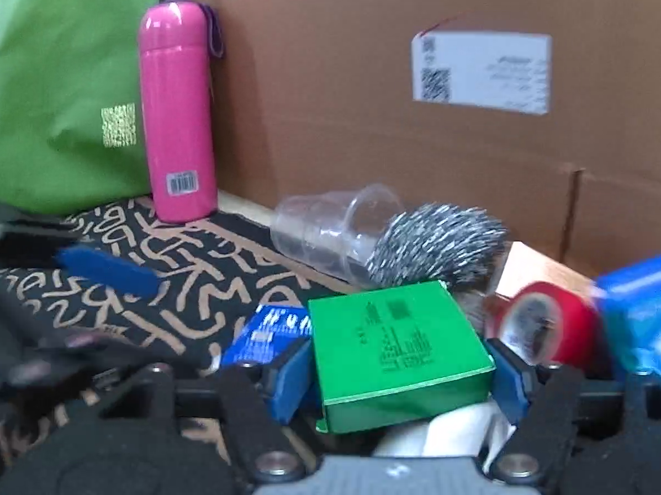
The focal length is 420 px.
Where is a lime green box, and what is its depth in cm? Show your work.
Pixel: (400, 354)
Endpoints: (317, 368), (481, 343)
Span in pixels = sqrt((481 - 317)**2 + (368 - 343)**2) = 166 px
Physical span ~ 5.0 cm
Depth = focal length * physical span / span in pixels = 420 * 5.0 / 166 = 12.7 cm
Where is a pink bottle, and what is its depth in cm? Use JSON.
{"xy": [173, 35], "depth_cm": 27.1}
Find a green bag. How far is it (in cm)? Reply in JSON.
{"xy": [56, 130], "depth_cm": 31.5}
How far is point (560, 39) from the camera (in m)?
0.17
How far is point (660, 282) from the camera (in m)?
0.11
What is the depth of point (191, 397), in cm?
7.8
